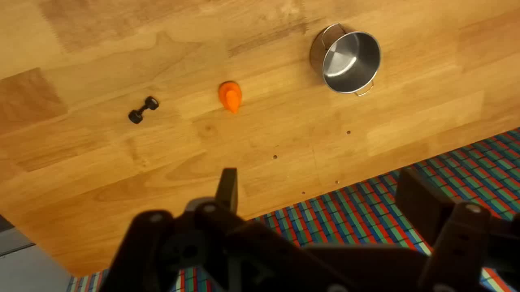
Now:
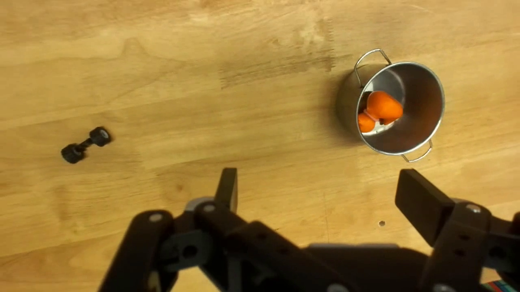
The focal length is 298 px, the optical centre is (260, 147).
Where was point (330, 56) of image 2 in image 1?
[304, 22]
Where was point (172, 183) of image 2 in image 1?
[203, 126]
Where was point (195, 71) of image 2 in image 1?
[209, 48]
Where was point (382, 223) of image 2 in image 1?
[348, 132]
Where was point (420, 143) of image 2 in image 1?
[366, 83]
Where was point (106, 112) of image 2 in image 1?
[152, 86]
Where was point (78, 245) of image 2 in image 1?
[148, 173]
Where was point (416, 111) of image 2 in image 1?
[364, 59]
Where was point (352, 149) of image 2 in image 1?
[324, 86]
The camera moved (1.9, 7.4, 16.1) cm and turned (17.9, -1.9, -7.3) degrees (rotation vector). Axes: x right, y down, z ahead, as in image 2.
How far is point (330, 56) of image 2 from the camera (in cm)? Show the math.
Same point in image 1: (304, 22)
Lens distortion: small
Corrected for the turn = (304, 22) rotated by (-17.9, 1.9, 7.3) degrees = (319, 128)
Parallax in y = 128 - 56 = 72 px
Pixels from centre = 128 - 147 = -19 px
Depth = (focal length · move down - pixels from centre · move ahead) / parallax = (298 · 7.4 - (-19) · 16.1) / 72 = (2205.2 - (-305.9)) / 72 = 2511.1 / 72 = 34.9 cm
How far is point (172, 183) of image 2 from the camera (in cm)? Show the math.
Same point in image 1: (203, 126)
Lens distortion: small
Corrected for the turn = (203, 126) rotated by (-17.9, 1.9, 7.3) degrees = (209, 213)
Parallax in x = 209 - 172 = 37 px
Pixels from centre = 209 - 260 = -51 px
Depth = (focal length · move right - pixels from centre · move ahead) / parallax = (298 · 1.9 - (-51) · 16.1) / 37 = (566.2 - (-821.1)) / 37 = 1387.3 / 37 = 37.5 cm
